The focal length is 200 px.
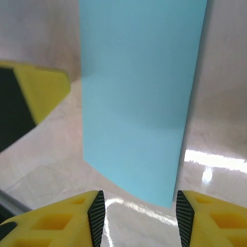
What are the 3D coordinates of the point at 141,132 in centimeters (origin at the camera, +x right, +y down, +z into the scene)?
(1.3, 0.6, 14.4)

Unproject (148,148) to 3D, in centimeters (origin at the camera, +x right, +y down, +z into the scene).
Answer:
(1.8, 1.8, 14.4)

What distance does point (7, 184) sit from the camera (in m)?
0.371

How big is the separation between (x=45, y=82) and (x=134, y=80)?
5.7 cm

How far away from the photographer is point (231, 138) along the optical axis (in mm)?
106

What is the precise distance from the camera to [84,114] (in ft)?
0.584

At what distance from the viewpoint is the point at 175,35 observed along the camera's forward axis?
110 mm

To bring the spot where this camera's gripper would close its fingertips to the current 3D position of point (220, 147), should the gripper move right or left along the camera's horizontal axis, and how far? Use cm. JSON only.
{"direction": "right", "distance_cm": 4.8}

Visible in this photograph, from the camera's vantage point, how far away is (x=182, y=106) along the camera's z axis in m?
0.119

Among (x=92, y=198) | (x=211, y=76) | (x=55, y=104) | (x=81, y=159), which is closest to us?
(x=92, y=198)

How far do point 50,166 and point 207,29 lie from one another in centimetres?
22.0

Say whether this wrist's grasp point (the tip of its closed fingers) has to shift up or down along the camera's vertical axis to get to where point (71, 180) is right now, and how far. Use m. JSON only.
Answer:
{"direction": "down", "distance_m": 0.027}

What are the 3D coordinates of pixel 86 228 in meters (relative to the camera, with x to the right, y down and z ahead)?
(-0.012, 0.035, 0.067)

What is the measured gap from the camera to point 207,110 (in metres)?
0.110

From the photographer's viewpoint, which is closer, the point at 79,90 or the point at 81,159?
the point at 79,90

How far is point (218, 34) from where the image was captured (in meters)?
0.096

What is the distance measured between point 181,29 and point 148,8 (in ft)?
0.078

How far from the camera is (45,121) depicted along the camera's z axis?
0.733 ft

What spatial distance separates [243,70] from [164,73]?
0.043m

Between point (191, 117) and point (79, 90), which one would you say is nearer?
point (191, 117)

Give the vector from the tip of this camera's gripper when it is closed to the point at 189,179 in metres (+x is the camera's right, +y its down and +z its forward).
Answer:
(0.036, 0.001, 0.038)

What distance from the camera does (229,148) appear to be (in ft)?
0.355

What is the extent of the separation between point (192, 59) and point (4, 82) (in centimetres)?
10.3

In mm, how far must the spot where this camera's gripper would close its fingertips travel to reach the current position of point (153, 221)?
86

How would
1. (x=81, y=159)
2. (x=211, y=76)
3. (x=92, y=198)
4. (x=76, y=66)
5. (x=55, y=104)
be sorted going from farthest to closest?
(x=81, y=159), (x=76, y=66), (x=55, y=104), (x=211, y=76), (x=92, y=198)

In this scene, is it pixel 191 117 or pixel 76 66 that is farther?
pixel 76 66

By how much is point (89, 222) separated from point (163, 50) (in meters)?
0.096
